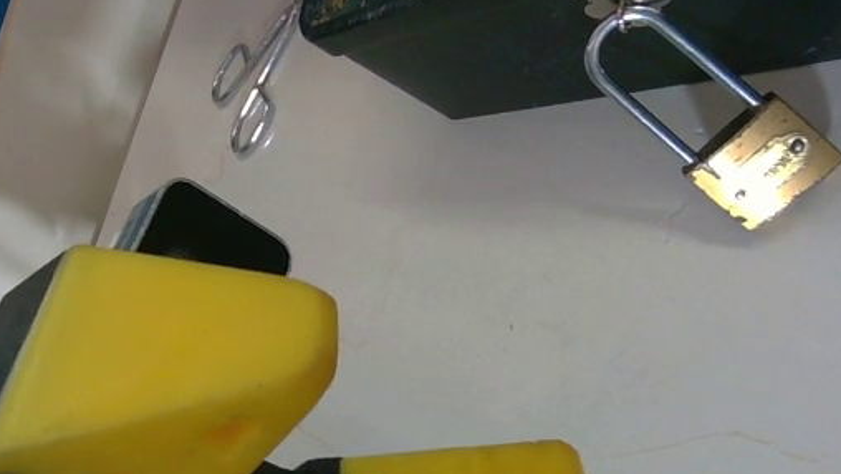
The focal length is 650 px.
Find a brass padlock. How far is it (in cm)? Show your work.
Pixel: (768, 156)
Endpoints: (603, 21), (797, 194)
Apparent size = √((797 − 603)² + (194 − 21)²) = 260 px
Actual size ≈ 7.1 cm
Depth = focal length × actual size / apparent size = 650 × 7.1 / 260 = 17.8 cm
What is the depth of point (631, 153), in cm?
22.7
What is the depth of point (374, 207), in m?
0.328
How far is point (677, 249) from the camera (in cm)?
20.7
